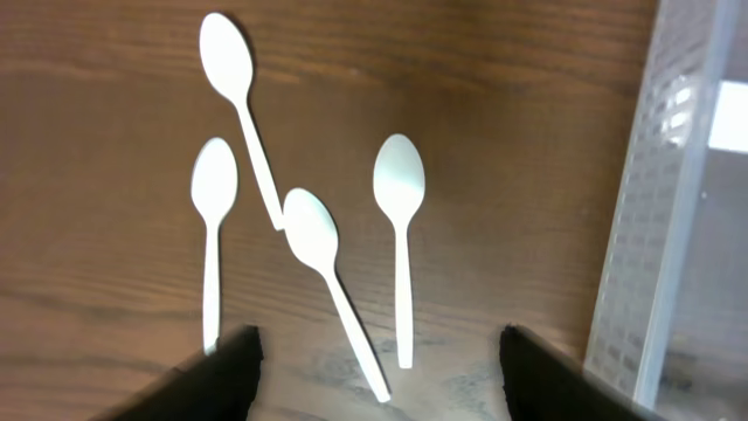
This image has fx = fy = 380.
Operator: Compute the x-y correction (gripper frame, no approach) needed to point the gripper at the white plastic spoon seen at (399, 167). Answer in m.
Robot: Move 0.017 meters to the right and 0.022 meters down.
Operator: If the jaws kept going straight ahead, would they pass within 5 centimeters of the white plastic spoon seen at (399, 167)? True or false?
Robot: True
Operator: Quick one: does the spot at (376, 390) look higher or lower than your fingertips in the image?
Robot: The spot at (376, 390) is lower in the image.
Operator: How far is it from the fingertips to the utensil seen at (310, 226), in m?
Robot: My estimate: 0.197 meters.
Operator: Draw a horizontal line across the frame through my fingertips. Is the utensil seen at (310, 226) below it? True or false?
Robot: False.
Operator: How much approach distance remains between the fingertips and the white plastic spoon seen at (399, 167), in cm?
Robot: I'd say 19.3 centimeters.
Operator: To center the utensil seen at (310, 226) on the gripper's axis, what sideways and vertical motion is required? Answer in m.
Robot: The in-plane displacement from the gripper axis to the utensil seen at (310, 226) amounts to 0.049 meters to the left and 0.063 meters down.
